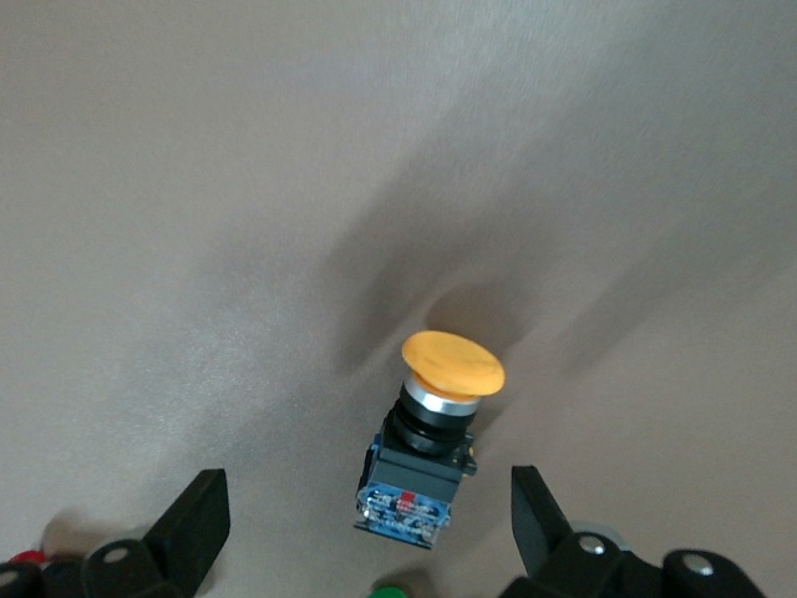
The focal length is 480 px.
Verify: TCP axis passes within 3 centimetres of the round yellow cap seen at 453,364.
No.
